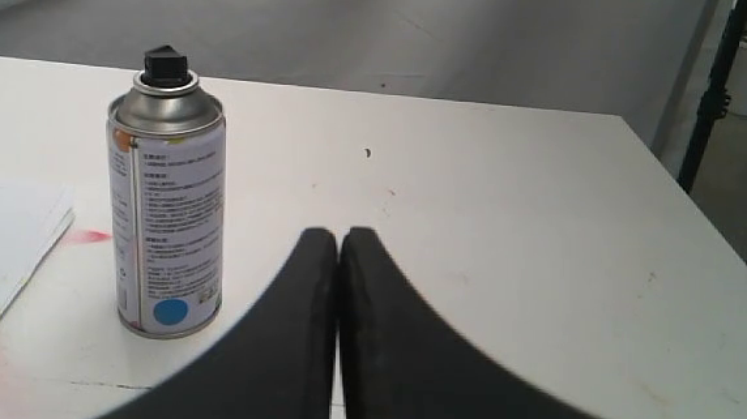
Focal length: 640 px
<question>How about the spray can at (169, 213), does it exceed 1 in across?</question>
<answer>Yes</answer>
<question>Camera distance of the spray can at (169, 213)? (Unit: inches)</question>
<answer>Looks like 13.1 in.</answer>
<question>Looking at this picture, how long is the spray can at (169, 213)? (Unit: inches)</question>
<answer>Around 6.5 in, longest side.</answer>
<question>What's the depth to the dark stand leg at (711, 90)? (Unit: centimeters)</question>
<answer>The depth is 102.7 cm.</answer>
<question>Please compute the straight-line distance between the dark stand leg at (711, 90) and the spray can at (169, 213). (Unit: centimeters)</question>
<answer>Best guess: 98.3 cm.</answer>
